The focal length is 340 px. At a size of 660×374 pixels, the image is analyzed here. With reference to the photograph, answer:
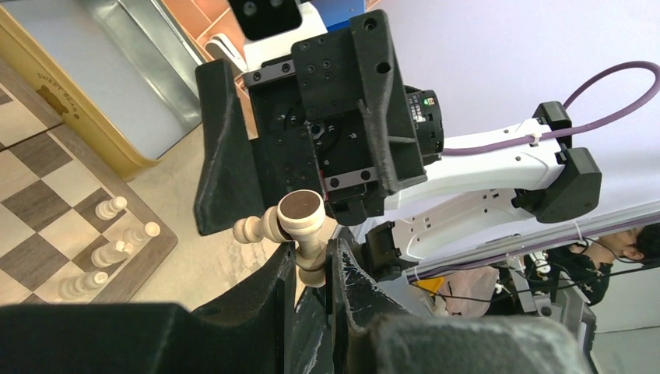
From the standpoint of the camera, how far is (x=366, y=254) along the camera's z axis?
1.917 feet

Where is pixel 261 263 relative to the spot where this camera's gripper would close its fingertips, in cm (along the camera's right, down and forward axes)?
(-9.5, 7.8, 32.1)

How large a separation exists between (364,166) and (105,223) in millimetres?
231

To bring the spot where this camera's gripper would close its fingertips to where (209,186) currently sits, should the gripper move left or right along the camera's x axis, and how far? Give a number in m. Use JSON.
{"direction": "left", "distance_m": 0.045}

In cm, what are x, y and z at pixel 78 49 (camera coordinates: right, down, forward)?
(-26.5, -14.5, 34.1)

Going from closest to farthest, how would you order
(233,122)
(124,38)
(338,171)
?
(233,122) → (338,171) → (124,38)

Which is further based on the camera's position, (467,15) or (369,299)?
(467,15)

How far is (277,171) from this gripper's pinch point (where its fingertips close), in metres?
0.074

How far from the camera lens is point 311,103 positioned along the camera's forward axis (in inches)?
7.94

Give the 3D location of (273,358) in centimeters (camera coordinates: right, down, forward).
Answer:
(-1.3, 3.6, 7.2)

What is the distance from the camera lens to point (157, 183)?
1.213ft

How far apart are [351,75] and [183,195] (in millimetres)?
282

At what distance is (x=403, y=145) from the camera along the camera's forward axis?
7.15 inches

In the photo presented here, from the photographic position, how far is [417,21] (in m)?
0.669

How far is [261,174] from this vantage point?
0.208 m

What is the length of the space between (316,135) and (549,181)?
0.272 meters

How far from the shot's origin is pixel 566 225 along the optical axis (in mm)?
762

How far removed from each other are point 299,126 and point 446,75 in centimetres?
59.0

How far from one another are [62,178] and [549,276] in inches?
43.25

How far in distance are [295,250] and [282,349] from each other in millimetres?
46

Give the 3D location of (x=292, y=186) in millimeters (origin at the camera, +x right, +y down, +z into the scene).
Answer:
(-26, -2, 204)

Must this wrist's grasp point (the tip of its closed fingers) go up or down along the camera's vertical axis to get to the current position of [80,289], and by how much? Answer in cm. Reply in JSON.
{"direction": "down", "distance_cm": 4.9}

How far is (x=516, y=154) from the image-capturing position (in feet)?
1.091

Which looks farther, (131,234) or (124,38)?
(124,38)

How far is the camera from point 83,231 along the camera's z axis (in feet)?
0.877

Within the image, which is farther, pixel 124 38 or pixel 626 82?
pixel 626 82

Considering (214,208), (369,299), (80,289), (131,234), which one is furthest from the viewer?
(131,234)
